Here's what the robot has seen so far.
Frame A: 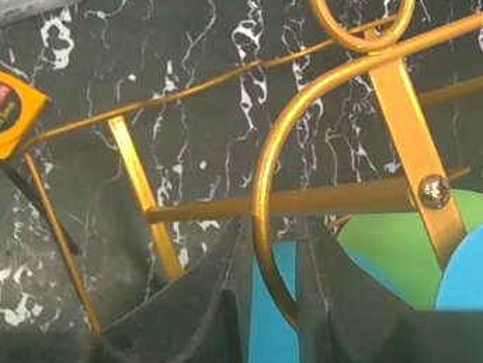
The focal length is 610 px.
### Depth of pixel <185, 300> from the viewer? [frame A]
9.8 centimetres.

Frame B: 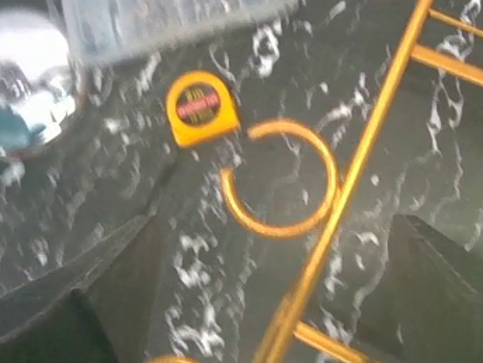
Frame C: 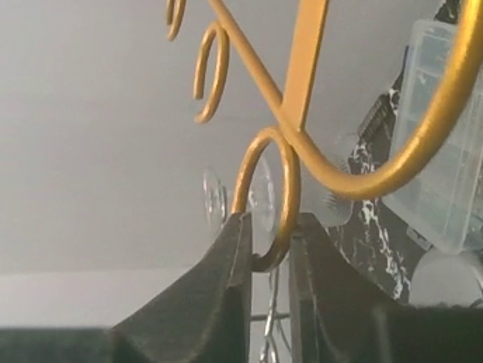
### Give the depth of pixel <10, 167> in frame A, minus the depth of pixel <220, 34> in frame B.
-8.9 centimetres.

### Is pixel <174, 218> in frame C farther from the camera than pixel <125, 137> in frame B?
Yes.

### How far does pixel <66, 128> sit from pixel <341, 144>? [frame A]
23.7 centimetres.

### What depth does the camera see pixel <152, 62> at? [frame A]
50.5 centimetres.

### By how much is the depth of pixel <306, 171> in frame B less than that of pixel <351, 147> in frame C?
31.1 centimetres.

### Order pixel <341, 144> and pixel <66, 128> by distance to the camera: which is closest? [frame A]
Pixel <66, 128>.

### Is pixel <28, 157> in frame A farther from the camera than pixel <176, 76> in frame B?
No.

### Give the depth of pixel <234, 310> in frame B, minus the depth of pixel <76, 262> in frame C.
-48.4 centimetres.

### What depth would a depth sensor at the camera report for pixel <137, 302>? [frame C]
100.8 centimetres.

